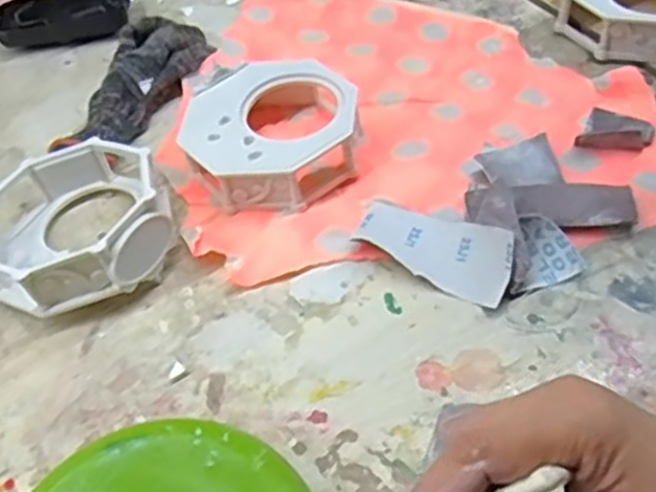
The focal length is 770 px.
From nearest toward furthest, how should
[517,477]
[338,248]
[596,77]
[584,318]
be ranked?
[517,477] < [584,318] < [338,248] < [596,77]

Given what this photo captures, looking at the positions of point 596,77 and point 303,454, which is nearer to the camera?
point 303,454

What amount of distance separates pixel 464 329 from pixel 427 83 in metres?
0.22

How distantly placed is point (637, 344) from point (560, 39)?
0.907ft

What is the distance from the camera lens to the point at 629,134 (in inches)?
19.40

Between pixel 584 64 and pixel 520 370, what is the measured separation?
271mm

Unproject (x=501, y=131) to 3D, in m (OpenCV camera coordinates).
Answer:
(0.117, -0.077, 0.516)

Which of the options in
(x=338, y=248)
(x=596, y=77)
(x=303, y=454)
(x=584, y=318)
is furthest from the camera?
(x=596, y=77)

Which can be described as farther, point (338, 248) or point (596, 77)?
point (596, 77)

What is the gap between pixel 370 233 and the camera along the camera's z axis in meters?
0.47

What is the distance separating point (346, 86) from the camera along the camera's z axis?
0.52 m

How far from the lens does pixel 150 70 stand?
57.9 centimetres

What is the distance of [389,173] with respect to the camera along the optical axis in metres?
0.51

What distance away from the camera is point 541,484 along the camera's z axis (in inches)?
10.02

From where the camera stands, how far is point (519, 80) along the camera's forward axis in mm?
556

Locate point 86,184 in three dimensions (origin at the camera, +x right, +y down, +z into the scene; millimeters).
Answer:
(-162, -41, 514)

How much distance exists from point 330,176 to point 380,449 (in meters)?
0.20

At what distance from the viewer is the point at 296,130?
1.786 feet

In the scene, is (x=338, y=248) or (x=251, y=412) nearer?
(x=251, y=412)

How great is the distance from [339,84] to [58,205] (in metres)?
0.20

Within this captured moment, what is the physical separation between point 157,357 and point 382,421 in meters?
0.13

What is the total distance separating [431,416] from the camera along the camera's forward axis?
39.2 centimetres

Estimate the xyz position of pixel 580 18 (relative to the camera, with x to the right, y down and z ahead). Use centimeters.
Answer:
(19.2, -17.4, 58.6)
